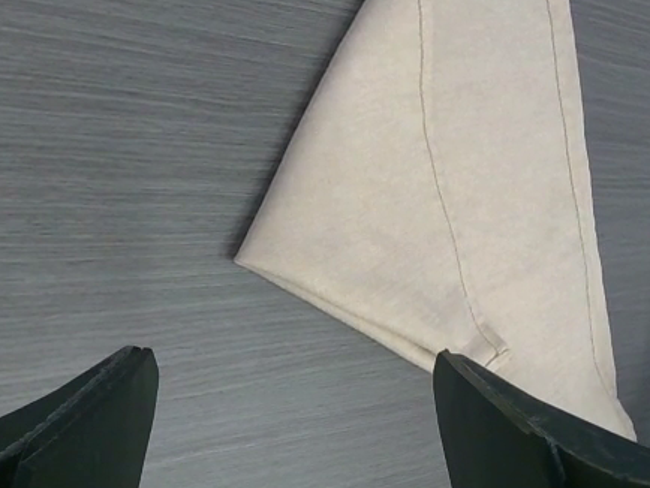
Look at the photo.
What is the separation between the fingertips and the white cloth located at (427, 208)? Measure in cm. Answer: approx. 27.8 centimeters
